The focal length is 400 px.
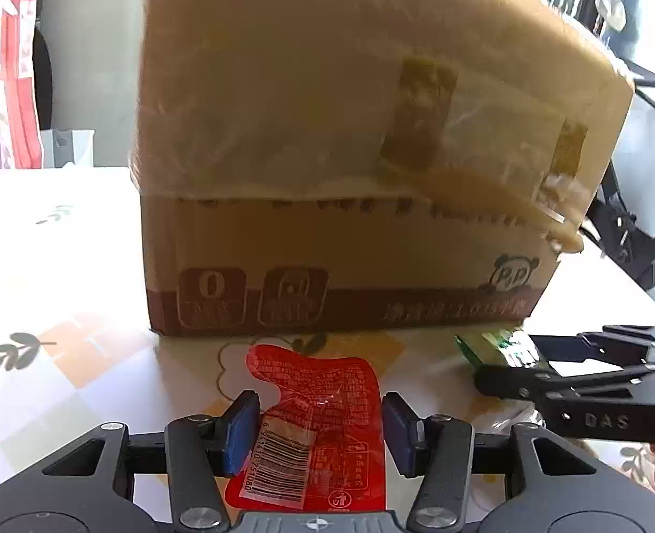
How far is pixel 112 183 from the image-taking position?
341 millimetres

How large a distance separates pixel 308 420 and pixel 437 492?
79mm

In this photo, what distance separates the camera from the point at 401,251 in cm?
18.7

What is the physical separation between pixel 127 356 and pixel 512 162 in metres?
0.212

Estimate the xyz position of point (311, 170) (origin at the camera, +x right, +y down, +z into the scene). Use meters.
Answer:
(-0.006, -0.036, 0.148)

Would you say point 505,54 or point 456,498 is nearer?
point 456,498

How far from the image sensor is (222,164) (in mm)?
137

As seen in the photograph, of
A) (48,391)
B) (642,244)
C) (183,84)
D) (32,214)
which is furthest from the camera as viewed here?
(642,244)

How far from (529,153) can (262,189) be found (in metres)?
0.126

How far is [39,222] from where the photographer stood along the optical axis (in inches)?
10.39

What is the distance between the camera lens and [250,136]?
0.442 ft

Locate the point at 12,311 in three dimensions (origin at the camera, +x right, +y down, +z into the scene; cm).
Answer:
(-19.0, 2.1, 18.5)

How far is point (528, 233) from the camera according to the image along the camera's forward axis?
8.07 inches

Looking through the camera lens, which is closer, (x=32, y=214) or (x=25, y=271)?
(x=25, y=271)

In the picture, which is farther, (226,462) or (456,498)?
(226,462)

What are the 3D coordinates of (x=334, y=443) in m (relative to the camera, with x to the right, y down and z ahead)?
(0.003, 0.061, 0.130)

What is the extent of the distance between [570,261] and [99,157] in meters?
1.414

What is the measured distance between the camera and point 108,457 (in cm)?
7.1

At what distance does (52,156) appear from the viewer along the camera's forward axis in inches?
33.68

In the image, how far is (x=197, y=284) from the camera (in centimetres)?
16.8

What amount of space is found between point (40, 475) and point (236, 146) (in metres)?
0.117

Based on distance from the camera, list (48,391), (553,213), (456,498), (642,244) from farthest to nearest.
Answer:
(642,244)
(553,213)
(48,391)
(456,498)

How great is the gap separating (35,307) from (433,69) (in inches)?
9.55
